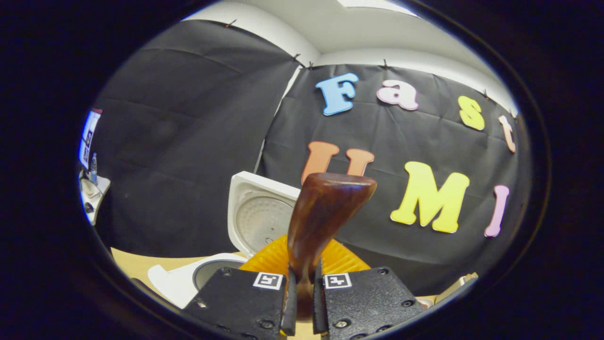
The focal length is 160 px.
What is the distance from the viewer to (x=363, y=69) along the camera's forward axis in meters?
0.70

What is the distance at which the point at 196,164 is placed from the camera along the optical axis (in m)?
0.58

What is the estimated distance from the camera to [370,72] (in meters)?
0.68

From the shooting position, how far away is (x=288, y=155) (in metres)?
0.77

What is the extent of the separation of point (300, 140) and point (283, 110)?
0.25 meters

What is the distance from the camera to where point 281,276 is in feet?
0.20

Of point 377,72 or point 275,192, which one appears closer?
point 275,192

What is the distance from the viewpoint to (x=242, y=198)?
0.897 ft

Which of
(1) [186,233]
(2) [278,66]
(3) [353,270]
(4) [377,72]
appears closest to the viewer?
(3) [353,270]

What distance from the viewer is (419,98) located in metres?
0.54

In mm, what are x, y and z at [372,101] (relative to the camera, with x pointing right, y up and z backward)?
(365, 422, -656)

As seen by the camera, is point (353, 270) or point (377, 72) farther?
point (377, 72)

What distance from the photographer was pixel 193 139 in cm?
54.5

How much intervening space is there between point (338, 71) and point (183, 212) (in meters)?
1.29

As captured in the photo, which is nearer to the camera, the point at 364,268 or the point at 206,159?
the point at 364,268

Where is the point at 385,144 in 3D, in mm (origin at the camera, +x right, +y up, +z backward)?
(371, 143, -603)

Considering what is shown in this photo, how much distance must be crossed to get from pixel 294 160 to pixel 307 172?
9.7cm

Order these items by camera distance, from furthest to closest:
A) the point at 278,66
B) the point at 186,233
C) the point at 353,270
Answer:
the point at 278,66 > the point at 186,233 > the point at 353,270

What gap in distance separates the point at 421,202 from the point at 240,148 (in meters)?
0.89

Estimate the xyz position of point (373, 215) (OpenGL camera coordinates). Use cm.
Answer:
(29.2, -19.7, -55.6)

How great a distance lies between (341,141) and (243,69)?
2.313ft

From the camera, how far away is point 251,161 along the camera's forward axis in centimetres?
77.9

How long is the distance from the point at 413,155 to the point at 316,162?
461 mm
